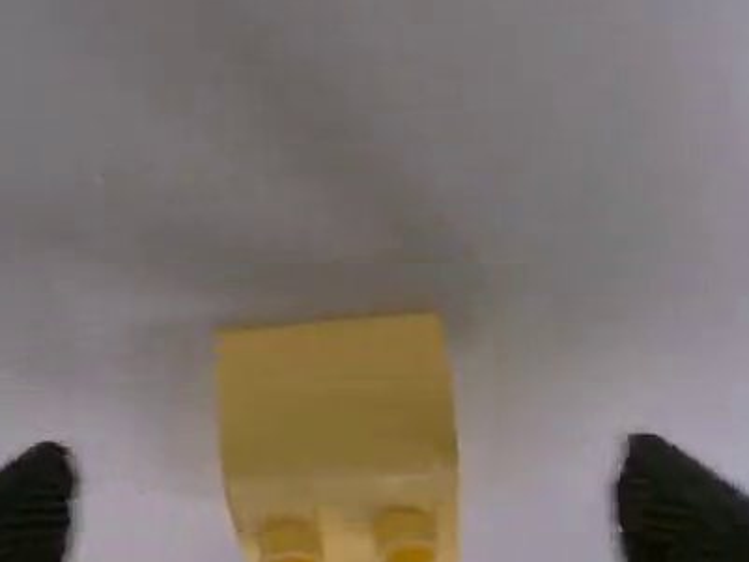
Prompt: Please find the distance between the yellow block at x=337, y=411 and the gripper's fingertips. In centimetres, please. Leave out the unit.
Response: 0.9

